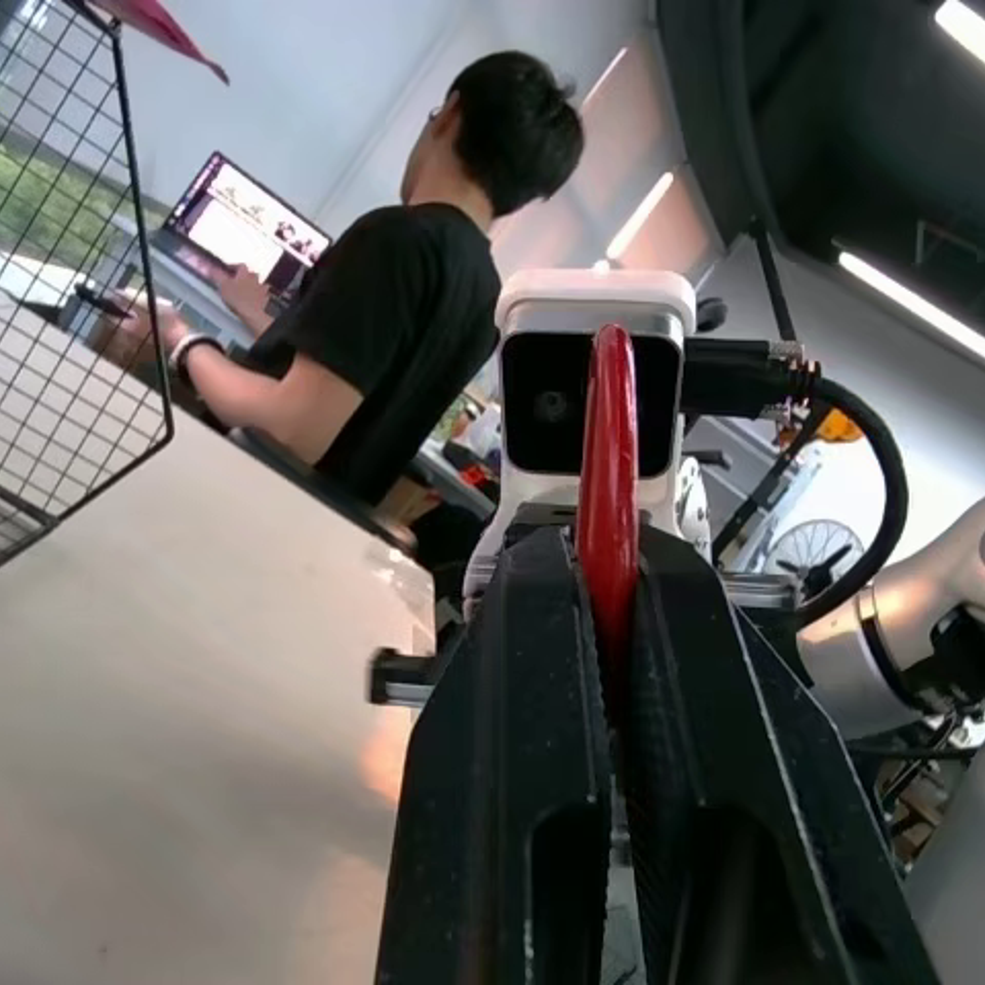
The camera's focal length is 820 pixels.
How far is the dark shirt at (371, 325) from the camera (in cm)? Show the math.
Actual size ≈ 23.7 cm
Edges: (308, 277), (459, 393)
Apparent size = √((459 − 308)² + (393 − 277)²) = 190 px
Distance from the camera = focal length × actual size / apparent size = 820 × 23.7 / 190 = 102.3 cm
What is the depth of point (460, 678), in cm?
6.7
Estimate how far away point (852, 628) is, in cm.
33.6
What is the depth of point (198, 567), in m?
0.429
